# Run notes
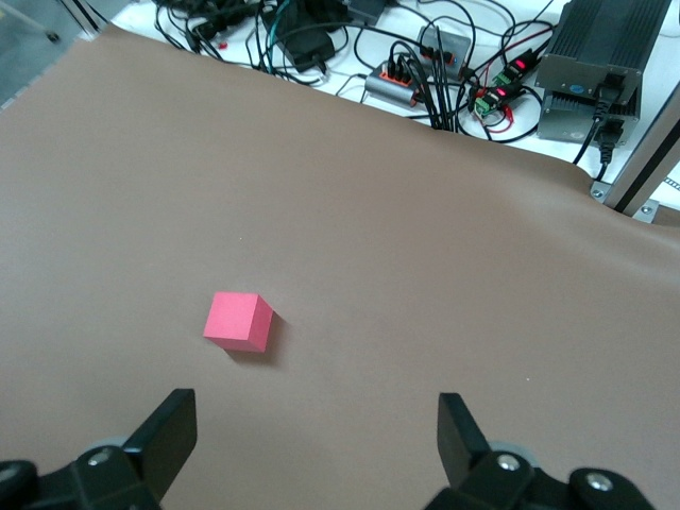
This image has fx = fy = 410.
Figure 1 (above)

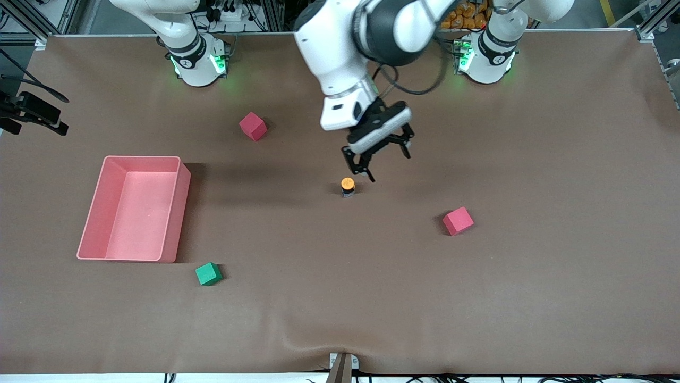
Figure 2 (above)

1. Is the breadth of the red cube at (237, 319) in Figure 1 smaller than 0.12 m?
yes
